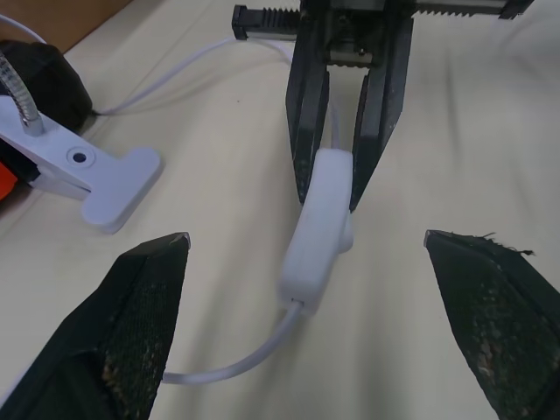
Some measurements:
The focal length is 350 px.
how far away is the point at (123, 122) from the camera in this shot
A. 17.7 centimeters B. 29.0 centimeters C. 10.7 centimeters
B. 29.0 centimeters
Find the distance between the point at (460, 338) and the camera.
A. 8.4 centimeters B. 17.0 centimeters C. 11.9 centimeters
A. 8.4 centimeters
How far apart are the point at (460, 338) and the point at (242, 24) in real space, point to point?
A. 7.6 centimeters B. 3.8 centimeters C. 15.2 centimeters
C. 15.2 centimeters
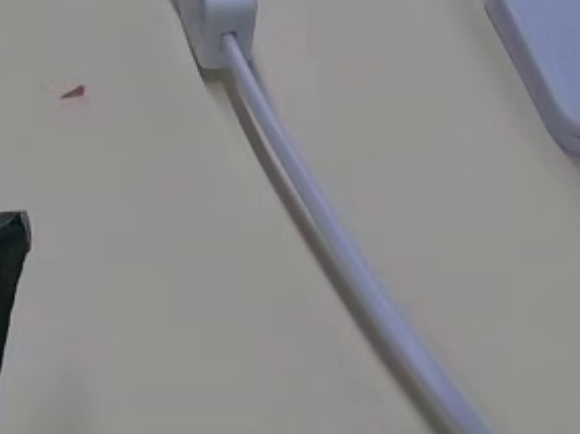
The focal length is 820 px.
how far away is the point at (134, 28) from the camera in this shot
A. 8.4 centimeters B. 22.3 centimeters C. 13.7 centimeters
B. 22.3 centimeters
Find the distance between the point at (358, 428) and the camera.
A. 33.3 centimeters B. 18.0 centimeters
B. 18.0 centimeters
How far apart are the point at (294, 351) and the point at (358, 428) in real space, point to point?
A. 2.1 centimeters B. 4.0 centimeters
A. 2.1 centimeters
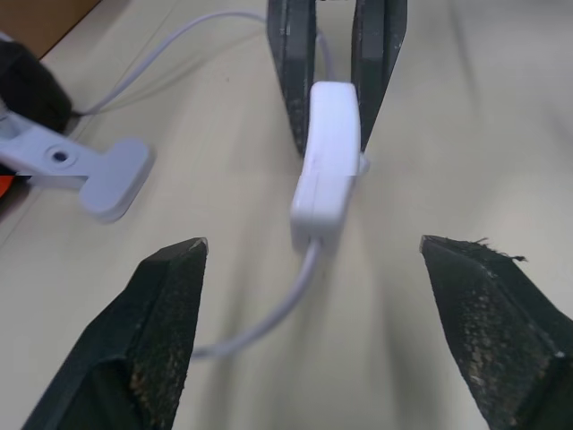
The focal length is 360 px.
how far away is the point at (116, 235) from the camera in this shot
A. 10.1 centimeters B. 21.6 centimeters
B. 21.6 centimeters
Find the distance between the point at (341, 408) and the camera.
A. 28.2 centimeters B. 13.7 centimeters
B. 13.7 centimeters
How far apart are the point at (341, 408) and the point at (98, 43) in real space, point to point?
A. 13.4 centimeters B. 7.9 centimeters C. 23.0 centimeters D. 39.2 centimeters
D. 39.2 centimeters
